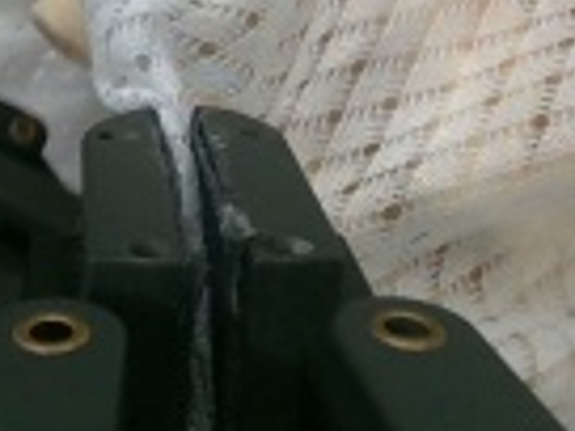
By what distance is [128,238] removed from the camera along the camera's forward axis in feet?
0.264

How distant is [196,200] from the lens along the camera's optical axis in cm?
9.8

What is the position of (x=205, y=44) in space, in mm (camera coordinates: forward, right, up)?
(137, -13, 26)

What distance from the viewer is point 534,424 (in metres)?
0.066

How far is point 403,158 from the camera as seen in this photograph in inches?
6.05

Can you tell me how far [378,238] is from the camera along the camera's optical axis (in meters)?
0.154

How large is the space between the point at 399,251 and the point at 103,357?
9.4cm

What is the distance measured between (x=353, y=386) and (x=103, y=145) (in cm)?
4.2

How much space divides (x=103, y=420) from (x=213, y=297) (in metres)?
0.028

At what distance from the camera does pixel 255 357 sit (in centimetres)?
8.1

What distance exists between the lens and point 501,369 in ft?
0.236

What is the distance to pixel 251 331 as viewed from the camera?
8.0cm

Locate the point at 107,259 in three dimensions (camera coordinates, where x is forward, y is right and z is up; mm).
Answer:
(77, -15, -4)

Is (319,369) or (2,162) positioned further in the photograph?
(2,162)

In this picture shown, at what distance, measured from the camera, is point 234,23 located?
0.463 feet

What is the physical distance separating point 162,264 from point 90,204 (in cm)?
1.2

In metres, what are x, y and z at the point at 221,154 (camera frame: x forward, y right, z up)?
(0.097, -0.007, 0.006)

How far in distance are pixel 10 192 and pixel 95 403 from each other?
10.4cm
